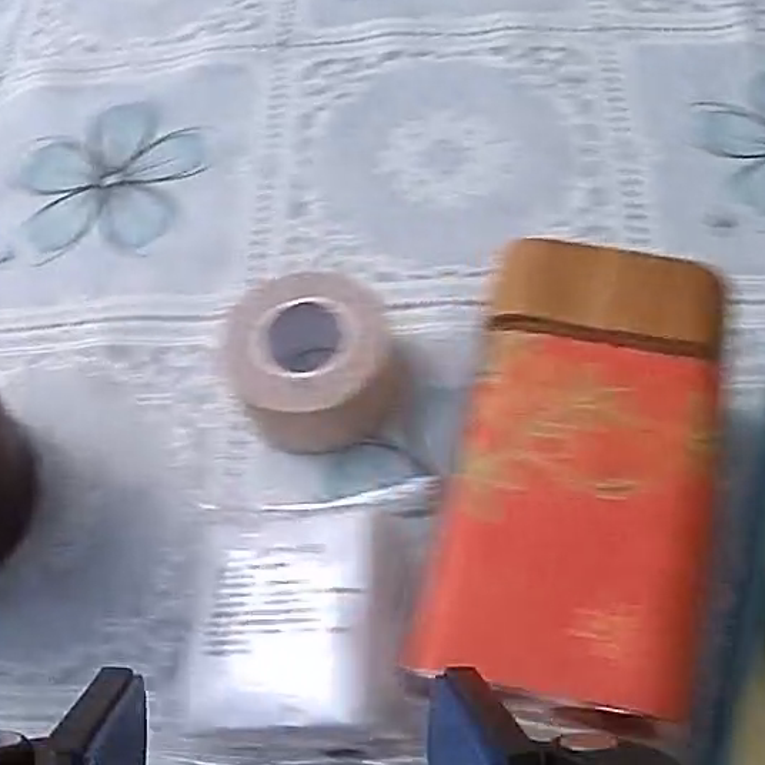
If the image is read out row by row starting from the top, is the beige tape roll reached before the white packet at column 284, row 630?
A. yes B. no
A.
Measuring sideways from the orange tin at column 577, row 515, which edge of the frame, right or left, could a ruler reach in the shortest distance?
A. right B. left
A.
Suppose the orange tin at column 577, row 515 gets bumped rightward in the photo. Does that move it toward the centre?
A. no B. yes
A.
